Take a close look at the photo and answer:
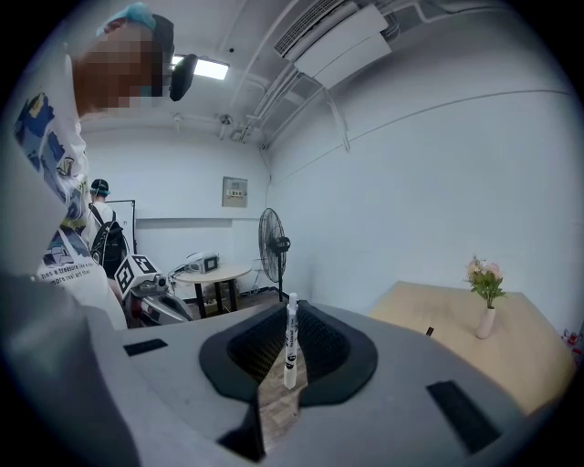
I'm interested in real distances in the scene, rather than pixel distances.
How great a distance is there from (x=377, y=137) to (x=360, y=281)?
138.5cm

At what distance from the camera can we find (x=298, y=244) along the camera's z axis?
1.997m

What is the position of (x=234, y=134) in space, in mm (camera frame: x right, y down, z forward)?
(-1074, -1827, 2117)

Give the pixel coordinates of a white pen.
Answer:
(290, 346)

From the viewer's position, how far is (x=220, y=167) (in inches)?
84.67

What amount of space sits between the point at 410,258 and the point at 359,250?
0.457m

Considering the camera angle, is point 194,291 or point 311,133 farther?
point 194,291

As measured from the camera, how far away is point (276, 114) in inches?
72.65

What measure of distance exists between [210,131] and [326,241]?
9.099ft

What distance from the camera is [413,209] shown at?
84.6cm

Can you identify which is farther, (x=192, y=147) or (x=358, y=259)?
(x=192, y=147)

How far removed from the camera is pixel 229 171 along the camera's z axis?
2.249 metres

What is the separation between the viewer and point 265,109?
165.8cm

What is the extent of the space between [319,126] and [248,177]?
1.551 m

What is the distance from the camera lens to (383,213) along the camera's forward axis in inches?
41.26

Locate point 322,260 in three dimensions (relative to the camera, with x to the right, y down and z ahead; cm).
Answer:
(35.8, 33.2, 163.6)

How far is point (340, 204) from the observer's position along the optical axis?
4.611ft

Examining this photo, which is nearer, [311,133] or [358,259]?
[358,259]
